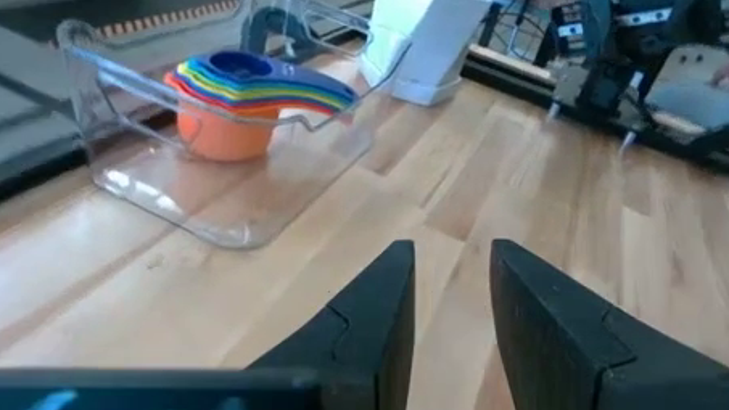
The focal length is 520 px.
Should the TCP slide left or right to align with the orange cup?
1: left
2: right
1: left
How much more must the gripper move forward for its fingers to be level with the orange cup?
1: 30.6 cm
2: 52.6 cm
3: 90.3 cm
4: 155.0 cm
1: 30.6 cm
